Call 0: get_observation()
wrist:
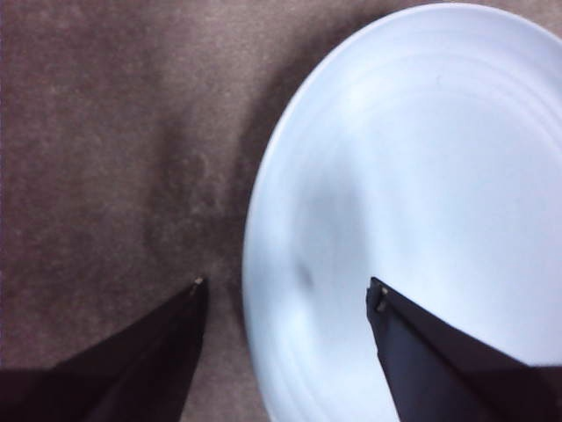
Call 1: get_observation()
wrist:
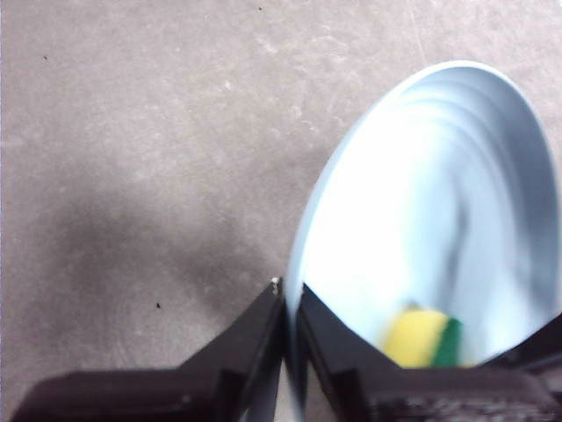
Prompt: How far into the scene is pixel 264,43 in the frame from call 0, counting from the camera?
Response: 15.5 cm.

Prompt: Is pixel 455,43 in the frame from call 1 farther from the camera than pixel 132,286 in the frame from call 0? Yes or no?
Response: Yes.

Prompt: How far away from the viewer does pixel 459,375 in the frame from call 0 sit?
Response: 7.7 cm.

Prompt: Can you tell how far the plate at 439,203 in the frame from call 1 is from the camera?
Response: 18.9 cm.

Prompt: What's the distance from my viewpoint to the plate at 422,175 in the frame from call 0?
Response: 16.8 cm.

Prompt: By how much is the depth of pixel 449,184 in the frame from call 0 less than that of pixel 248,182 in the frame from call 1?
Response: 17.2 cm.

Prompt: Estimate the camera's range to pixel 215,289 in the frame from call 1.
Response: 29.5 cm.

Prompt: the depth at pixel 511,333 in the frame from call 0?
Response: 17.8 cm.

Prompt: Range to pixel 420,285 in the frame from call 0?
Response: 16.4 cm.

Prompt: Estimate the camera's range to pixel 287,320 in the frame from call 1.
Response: 11.4 cm.

